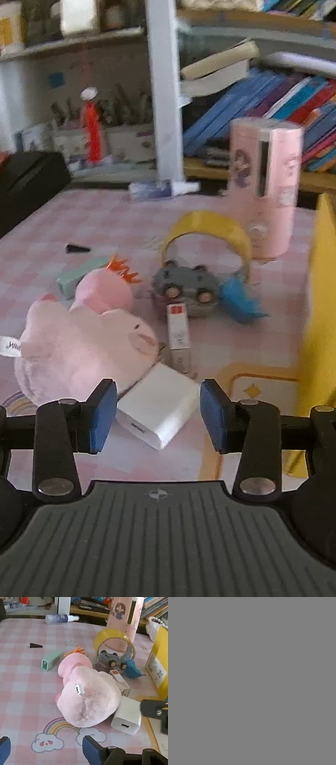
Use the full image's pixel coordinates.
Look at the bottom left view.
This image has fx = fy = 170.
Straight-line distance, the pink plush toy located at 87,698 to the pink checked table located at 0,689: 16.4 cm.
The difference in camera distance, the pink cylinder located at 125,627 minus the white charger block located at 127,717, is 18.1 cm.
The depth of pixel 111,752 is 9.5 cm.
Relative to the camera, the pink plush toy located at 87,698 sits at a depth of 20.4 cm.
Along the camera's viewing axis, the spray bottle located at 60,619 is 54.5 cm out.
Measured in 3D, the distance from the spray bottle located at 60,619 to the pink cylinder located at 125,627 is 22.8 cm.
Of the pink checked table located at 0,689 and pixel 28,730, the lower depth value goes to pixel 28,730.
